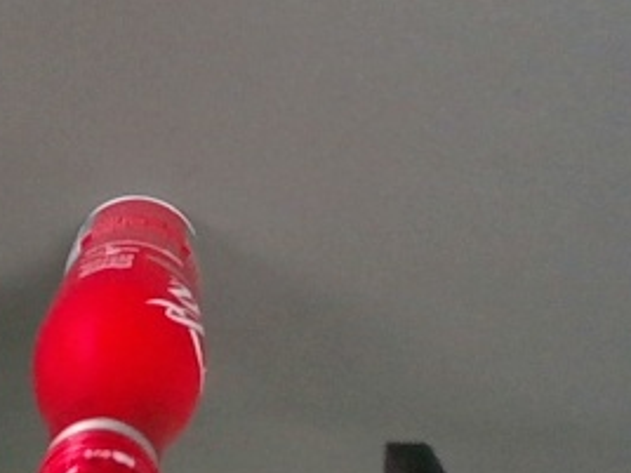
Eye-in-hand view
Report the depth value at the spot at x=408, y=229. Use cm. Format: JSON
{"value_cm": 38.7}

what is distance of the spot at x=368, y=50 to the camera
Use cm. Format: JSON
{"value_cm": 35.8}

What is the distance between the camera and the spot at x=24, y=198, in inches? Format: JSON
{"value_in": 13.9}

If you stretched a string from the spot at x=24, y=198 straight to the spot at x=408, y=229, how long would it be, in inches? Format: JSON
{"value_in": 6.2}

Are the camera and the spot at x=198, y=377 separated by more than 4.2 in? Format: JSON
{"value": true}

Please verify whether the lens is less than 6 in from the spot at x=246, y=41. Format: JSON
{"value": false}

